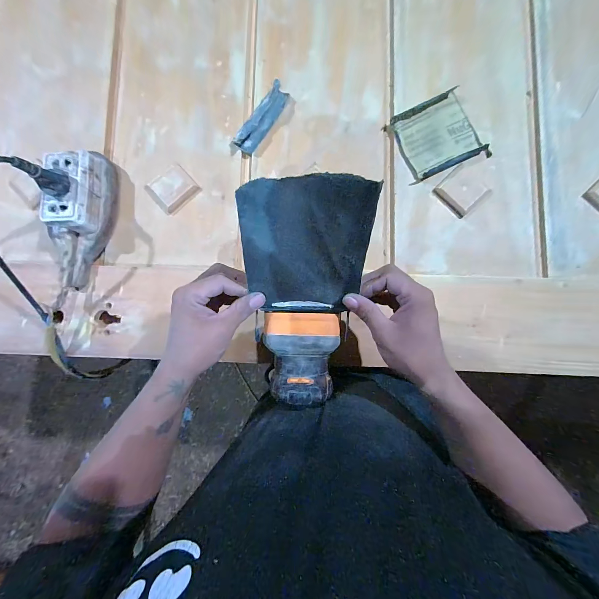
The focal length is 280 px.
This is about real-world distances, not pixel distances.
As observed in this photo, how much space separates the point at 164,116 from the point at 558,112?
60.9 cm

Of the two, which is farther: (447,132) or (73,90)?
(73,90)

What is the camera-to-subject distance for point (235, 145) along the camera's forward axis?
0.437 metres

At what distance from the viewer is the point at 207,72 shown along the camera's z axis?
0.456 meters

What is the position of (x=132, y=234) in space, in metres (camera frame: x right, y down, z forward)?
(-0.261, -0.102, 0.436)

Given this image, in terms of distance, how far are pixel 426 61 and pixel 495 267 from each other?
1.117ft

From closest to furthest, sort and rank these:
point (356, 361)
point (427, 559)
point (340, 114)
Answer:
point (427, 559) < point (356, 361) < point (340, 114)

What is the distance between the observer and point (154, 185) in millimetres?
433

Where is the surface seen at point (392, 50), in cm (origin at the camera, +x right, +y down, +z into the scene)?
(14.7, -39.5, 44.2)

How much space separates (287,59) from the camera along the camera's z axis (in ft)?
1.471

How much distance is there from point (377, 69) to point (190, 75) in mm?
304

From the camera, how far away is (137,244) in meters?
0.434

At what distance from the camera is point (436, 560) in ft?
0.900

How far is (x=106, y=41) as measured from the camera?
469 millimetres

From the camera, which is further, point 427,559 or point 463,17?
point 463,17

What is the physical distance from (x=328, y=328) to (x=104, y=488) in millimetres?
260

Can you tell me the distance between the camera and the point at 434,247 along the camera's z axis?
41.4 centimetres

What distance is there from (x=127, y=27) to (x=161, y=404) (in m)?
0.615

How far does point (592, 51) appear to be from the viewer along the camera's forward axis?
0.425 metres

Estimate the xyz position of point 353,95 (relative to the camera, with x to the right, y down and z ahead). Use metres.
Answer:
(0.085, -0.322, 0.440)

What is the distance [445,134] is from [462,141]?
2.7cm

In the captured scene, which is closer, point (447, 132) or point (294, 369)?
point (294, 369)

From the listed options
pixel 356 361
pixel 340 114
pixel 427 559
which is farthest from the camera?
pixel 340 114
